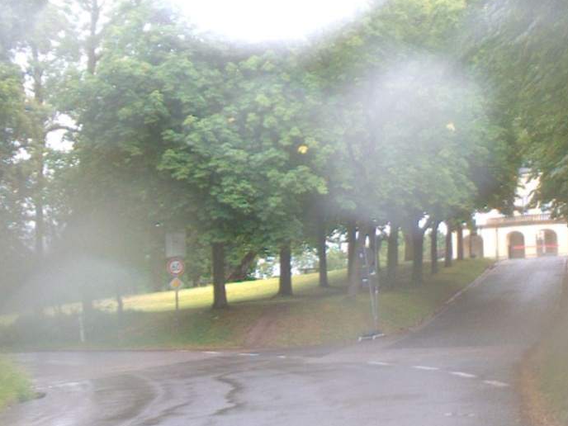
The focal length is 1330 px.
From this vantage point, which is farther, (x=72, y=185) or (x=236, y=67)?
(x=72, y=185)

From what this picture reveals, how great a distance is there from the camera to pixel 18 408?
82.4 ft

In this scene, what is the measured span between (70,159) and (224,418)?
3299 centimetres

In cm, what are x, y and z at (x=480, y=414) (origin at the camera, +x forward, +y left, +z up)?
(1712, -254, -249)

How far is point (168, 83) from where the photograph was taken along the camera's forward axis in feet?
150

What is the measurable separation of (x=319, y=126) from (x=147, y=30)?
755cm

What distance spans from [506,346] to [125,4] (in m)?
20.9

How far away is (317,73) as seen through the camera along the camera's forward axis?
5029 cm

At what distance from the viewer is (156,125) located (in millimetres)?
46128

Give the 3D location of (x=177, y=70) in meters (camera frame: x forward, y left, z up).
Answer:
(45.71, 3.61, 4.61)

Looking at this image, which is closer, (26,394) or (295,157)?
(26,394)

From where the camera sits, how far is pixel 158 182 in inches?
1846

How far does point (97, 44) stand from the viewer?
56093 millimetres

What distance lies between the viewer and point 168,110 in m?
45.7

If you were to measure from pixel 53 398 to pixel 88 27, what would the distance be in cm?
3339

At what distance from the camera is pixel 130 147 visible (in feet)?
150

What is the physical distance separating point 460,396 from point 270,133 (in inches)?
1056

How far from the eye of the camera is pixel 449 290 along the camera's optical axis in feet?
219

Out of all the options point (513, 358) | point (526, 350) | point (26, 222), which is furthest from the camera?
point (26, 222)

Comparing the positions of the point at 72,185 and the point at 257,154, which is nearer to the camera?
the point at 257,154

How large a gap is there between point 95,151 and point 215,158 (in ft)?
15.0

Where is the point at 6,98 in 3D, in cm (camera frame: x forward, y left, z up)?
(3434, 710, 278)

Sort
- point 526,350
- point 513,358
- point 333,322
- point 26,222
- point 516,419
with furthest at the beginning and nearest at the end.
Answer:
1. point 26,222
2. point 333,322
3. point 526,350
4. point 513,358
5. point 516,419
